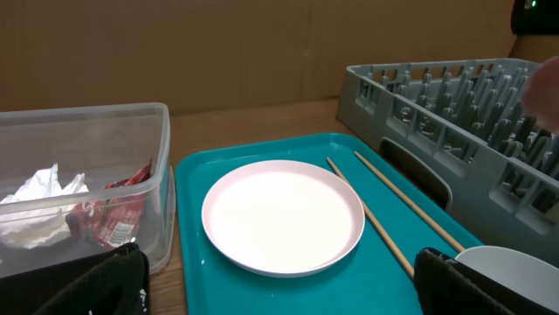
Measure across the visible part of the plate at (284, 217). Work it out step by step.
Physical size ~ 18.4 cm
Edge pixels: (202, 218), (364, 218)
Apparent size = 364 - 202 = 162 px
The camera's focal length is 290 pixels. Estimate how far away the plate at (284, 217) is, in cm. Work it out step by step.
Distance = focal length * physical size / apparent size = 290 * 18.4 / 162 = 32.9 cm
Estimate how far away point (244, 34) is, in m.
0.551
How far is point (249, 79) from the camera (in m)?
0.601
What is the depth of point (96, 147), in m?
0.365
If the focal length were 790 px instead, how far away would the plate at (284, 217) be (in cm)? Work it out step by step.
Distance = focal length * physical size / apparent size = 790 * 18.4 / 162 = 89.7 cm
